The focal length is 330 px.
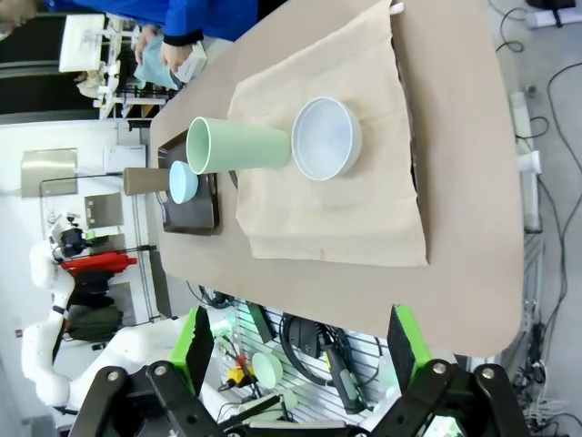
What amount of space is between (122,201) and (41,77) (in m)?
2.143

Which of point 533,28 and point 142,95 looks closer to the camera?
point 533,28

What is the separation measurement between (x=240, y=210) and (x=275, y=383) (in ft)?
1.735

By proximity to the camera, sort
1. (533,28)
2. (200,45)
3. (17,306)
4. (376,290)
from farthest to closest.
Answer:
(17,306) > (200,45) > (533,28) > (376,290)

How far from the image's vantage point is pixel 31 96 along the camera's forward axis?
3.094 metres

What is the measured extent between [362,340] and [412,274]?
12.85 inches

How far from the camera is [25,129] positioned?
311.7 cm

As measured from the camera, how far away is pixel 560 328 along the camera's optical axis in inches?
35.18

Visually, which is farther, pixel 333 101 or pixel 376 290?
pixel 376 290

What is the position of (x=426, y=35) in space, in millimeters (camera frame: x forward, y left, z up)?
(346, -166, 240)

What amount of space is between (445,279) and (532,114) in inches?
38.50

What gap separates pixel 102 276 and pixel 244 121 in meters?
4.006

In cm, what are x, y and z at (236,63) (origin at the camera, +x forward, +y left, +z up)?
(66.6, 13.0, 35.9)

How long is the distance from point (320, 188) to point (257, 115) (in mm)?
216

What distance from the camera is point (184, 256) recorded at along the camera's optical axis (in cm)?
100.8

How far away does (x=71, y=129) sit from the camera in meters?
3.518

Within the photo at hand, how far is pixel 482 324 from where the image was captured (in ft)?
1.120

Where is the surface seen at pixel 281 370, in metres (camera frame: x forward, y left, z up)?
(0.887, 0.041, -0.415)

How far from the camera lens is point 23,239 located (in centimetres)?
319.8

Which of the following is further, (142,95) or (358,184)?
(142,95)

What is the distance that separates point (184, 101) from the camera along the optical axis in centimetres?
89.8

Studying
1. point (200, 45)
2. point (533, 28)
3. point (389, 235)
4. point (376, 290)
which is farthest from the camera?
point (200, 45)

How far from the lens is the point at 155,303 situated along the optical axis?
14.149 ft
